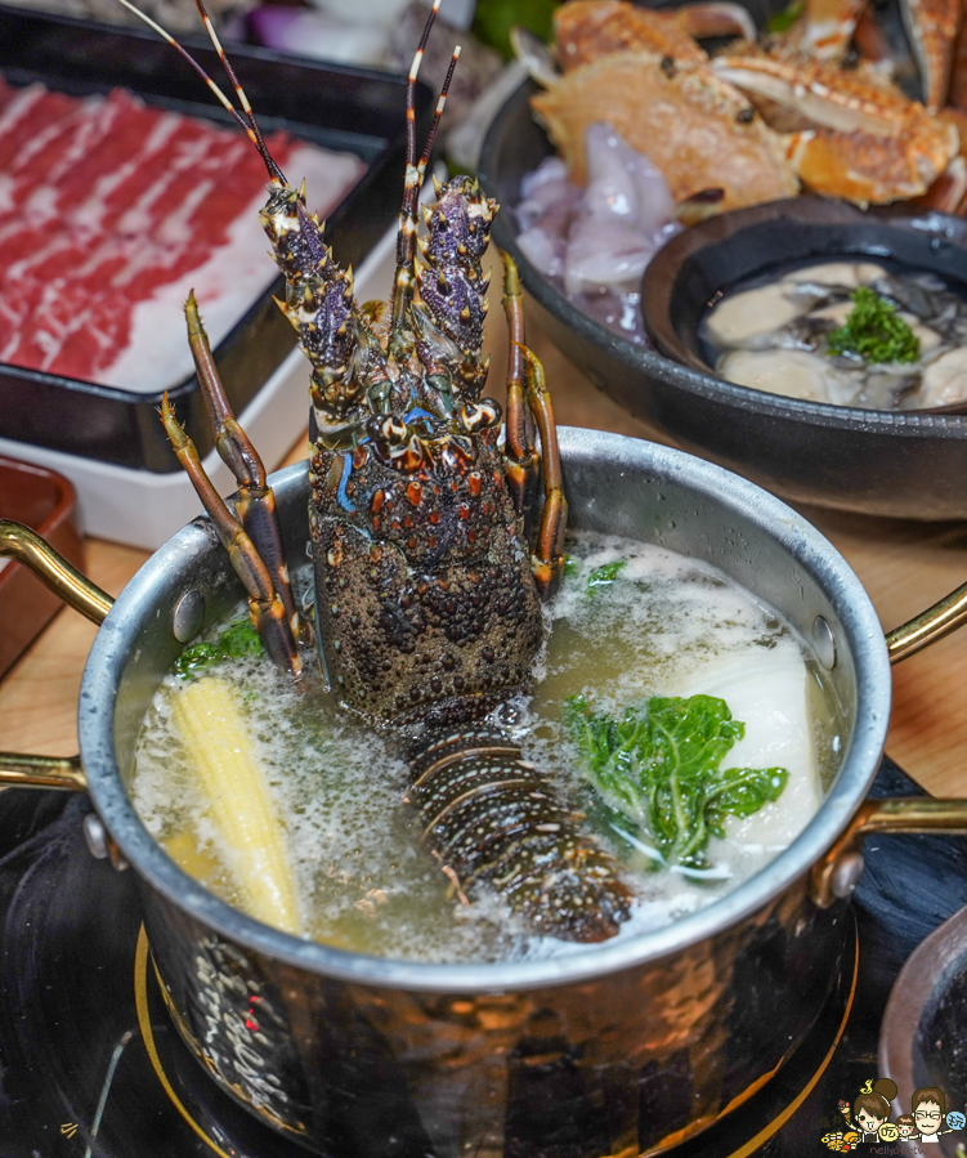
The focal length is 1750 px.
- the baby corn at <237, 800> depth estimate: 43.1cm
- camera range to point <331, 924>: 40.9cm
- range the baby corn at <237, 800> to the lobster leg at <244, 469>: 8.3cm
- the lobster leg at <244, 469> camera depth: 44.1cm
